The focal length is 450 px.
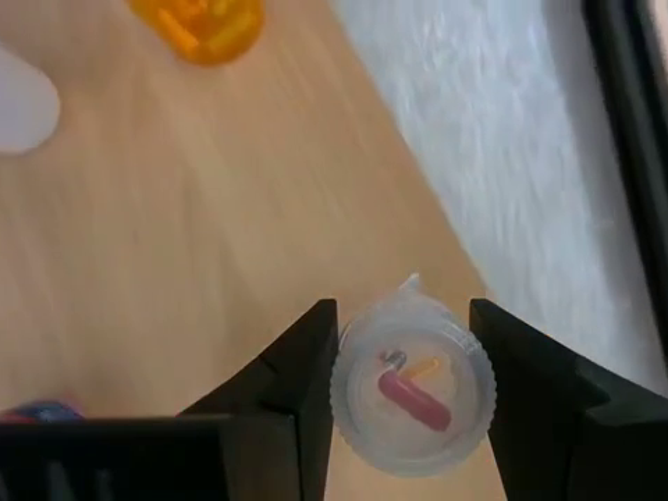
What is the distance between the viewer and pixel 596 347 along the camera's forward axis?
0.629 feet

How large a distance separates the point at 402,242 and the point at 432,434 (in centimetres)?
8.4

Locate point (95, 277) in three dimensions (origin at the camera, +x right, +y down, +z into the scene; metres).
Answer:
(-0.083, 0.010, 0.166)

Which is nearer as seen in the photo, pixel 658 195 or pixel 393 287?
pixel 393 287

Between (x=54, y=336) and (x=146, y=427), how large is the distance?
0.500 feet

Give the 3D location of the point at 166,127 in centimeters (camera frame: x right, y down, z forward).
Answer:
(-6.0, -4.4, 16.7)

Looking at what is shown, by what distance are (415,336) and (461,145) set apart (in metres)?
0.143

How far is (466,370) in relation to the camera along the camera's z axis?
8.3 centimetres

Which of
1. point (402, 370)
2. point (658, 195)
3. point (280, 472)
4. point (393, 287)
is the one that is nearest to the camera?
point (280, 472)

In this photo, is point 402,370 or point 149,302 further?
point 149,302

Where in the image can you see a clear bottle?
(414,390)

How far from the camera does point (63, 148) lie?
170 millimetres

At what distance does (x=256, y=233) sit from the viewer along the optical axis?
0.161m

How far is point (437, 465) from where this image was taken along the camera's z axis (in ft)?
0.262

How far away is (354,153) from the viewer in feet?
0.525

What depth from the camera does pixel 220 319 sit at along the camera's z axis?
0.527ft

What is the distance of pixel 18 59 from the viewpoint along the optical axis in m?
0.157

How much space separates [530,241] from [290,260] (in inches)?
4.36
